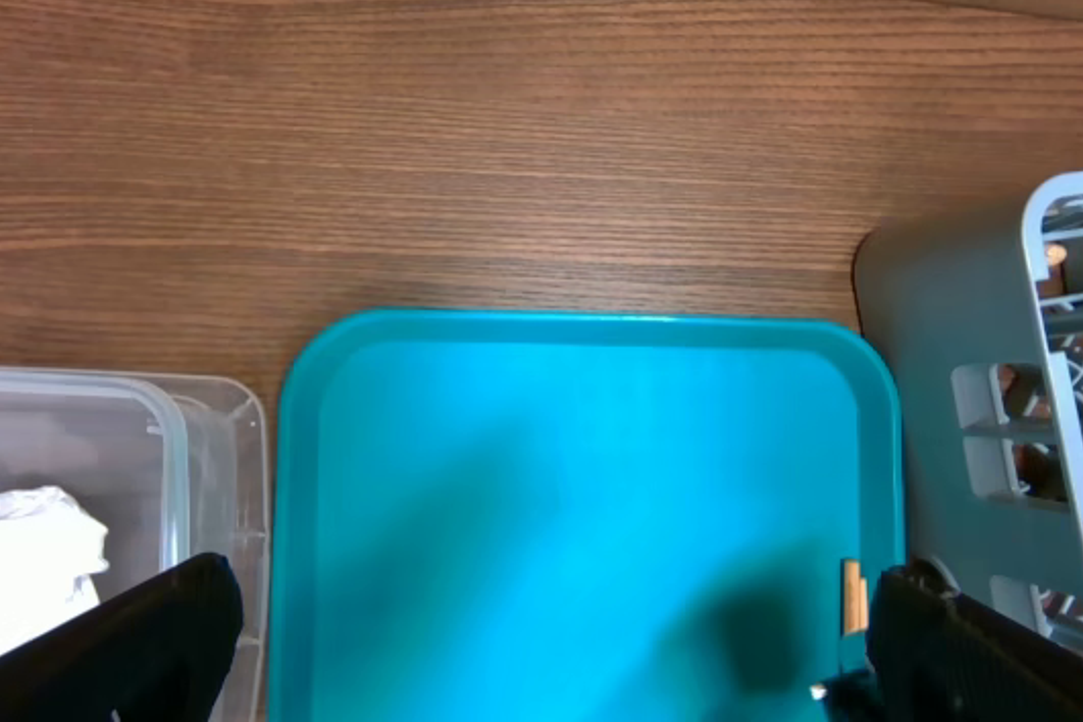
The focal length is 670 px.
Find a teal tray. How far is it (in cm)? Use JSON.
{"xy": [588, 488], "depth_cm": 32.3}
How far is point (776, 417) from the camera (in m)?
0.340
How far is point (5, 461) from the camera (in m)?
0.285
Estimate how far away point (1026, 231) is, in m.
0.252
